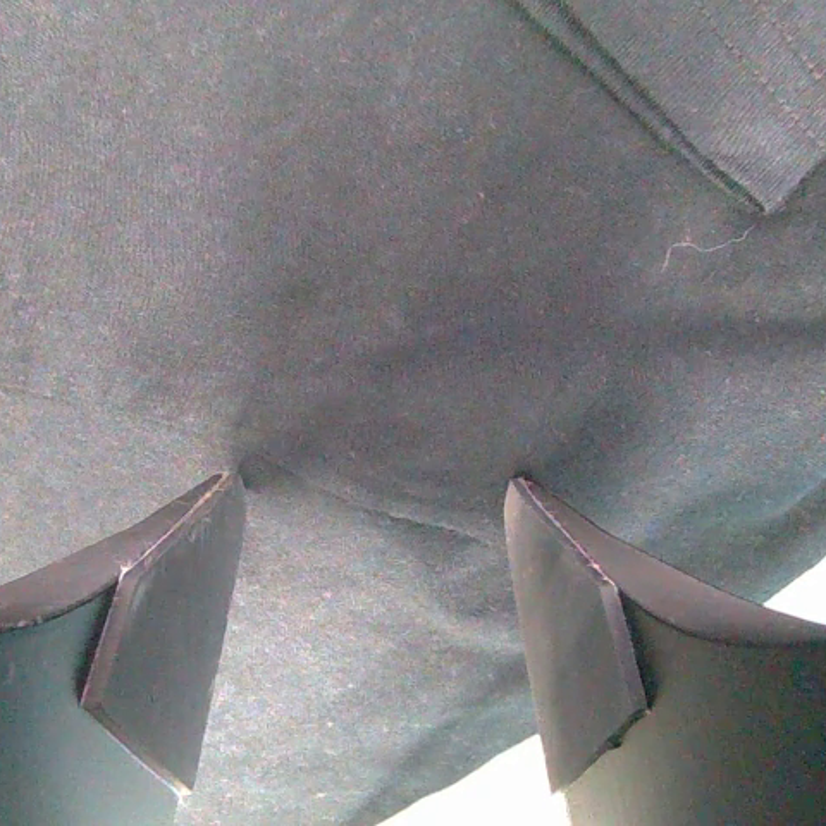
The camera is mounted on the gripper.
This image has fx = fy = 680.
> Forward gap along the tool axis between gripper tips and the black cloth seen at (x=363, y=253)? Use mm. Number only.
27
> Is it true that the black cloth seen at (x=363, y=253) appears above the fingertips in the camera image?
yes
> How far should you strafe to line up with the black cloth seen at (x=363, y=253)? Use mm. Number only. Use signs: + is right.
-1
